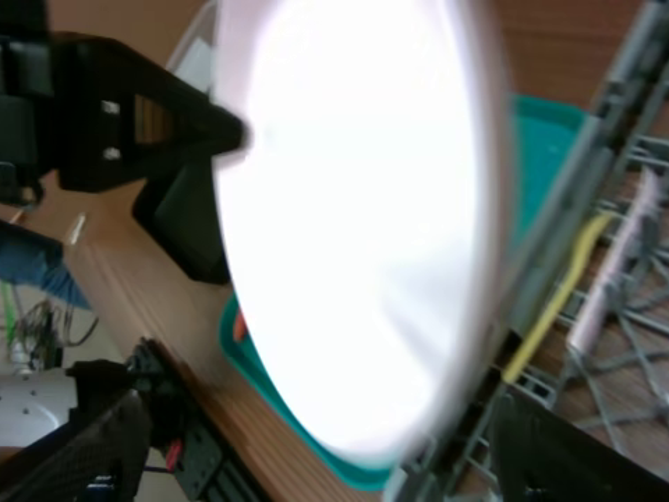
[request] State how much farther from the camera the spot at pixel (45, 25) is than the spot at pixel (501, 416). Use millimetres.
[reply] About 90 millimetres.
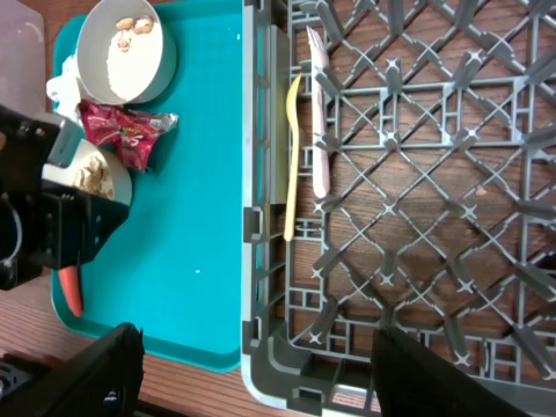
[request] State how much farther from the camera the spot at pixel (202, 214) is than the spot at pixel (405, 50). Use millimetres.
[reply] About 83 millimetres.
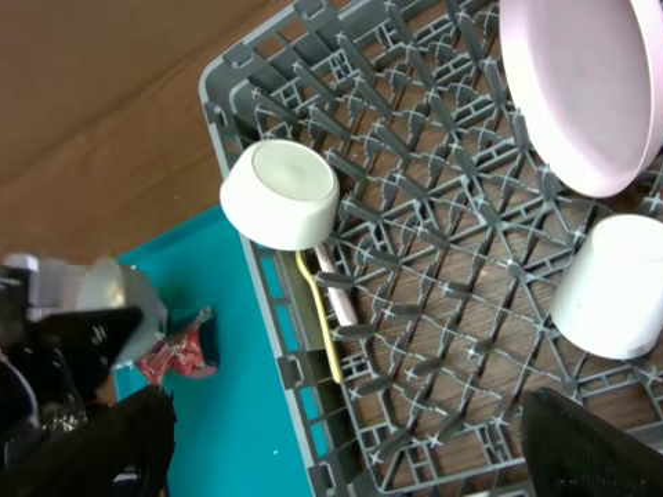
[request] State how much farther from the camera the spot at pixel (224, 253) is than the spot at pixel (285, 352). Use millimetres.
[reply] About 174 millimetres.
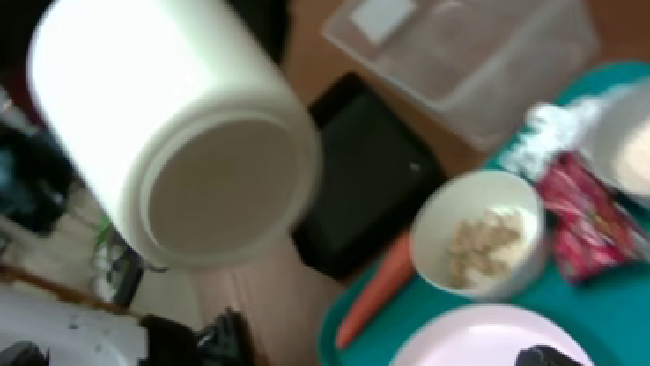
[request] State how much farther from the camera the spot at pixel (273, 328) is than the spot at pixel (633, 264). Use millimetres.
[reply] About 208 millimetres.
